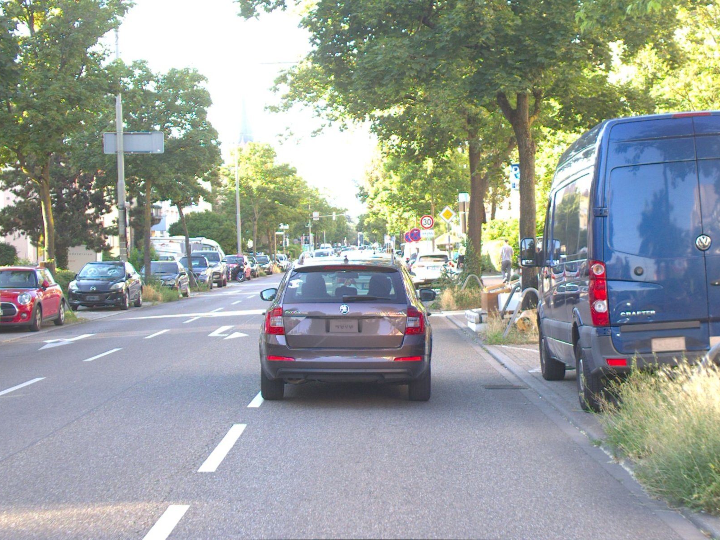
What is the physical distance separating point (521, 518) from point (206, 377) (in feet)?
32.9

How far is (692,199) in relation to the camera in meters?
13.1

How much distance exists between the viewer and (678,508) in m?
9.18

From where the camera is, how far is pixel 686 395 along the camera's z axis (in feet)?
36.7

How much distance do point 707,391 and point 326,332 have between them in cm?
464

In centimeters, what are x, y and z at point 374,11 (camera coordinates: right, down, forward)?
(25, -464, 2788)

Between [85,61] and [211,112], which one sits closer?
[85,61]

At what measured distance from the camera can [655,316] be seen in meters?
13.1

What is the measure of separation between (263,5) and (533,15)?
470 centimetres

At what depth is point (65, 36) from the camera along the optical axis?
37547 mm

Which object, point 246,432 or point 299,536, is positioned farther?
point 246,432

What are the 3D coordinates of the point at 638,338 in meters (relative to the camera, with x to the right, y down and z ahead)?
(2.37, 0.58, 13.16)

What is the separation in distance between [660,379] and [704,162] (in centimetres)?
217

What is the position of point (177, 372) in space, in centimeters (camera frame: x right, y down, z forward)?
(-230, 128, 1947)

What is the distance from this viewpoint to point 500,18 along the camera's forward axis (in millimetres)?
23230

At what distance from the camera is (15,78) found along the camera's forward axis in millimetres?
24882

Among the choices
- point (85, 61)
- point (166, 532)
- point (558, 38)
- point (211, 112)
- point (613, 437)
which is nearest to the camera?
point (166, 532)

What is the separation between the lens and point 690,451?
9.30 metres

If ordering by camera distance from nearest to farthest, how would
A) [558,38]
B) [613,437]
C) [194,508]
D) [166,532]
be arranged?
[166,532] → [194,508] → [613,437] → [558,38]

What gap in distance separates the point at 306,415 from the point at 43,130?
24.6m

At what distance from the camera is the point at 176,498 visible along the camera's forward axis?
9576 millimetres

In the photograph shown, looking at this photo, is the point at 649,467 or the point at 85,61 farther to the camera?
the point at 85,61

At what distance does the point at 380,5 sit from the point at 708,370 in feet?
49.2
